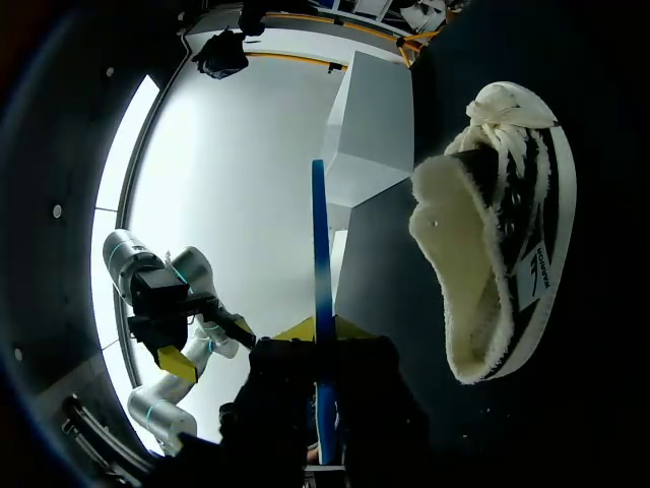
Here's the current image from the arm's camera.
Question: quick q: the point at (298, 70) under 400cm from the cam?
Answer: yes

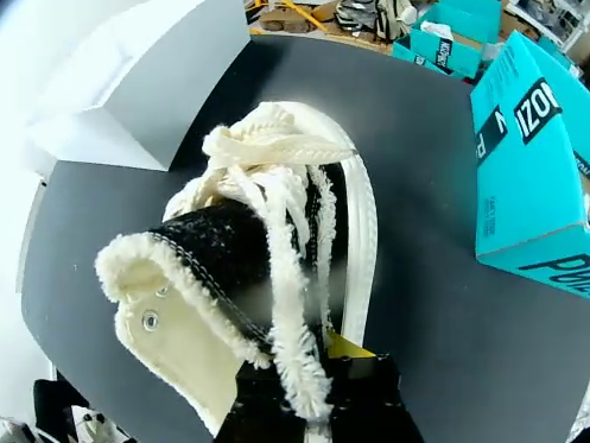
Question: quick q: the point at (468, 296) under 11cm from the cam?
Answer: no

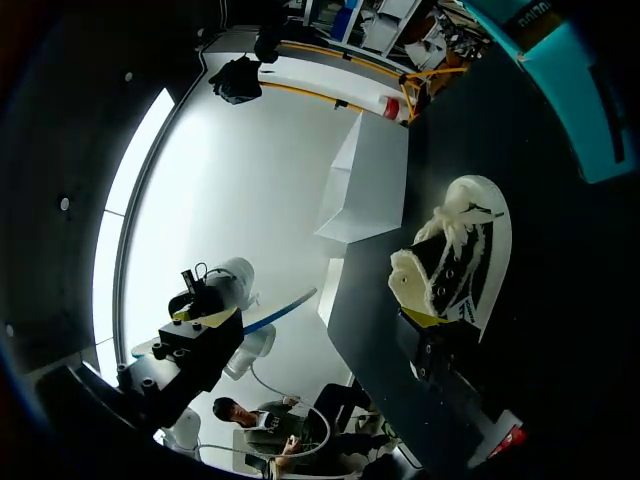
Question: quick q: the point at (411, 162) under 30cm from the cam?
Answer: no

